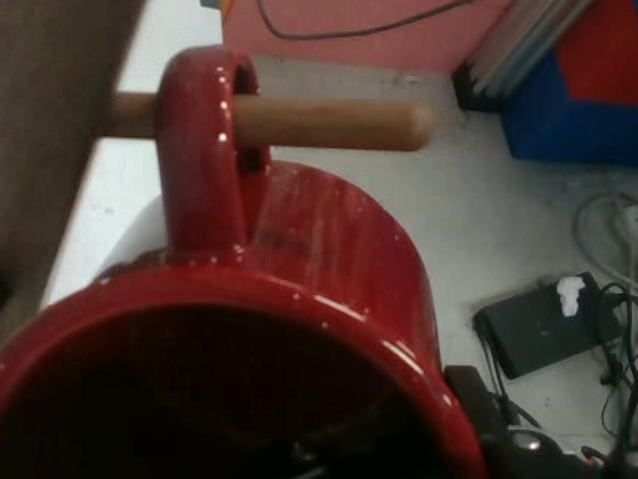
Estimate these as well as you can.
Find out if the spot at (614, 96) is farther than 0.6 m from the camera Yes
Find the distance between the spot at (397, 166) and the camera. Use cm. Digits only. 132.0
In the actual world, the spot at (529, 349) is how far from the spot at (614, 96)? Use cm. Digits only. 37.7
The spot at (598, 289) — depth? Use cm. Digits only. 130.1
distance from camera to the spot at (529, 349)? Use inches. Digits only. 48.3
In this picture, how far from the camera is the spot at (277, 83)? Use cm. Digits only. 130.6
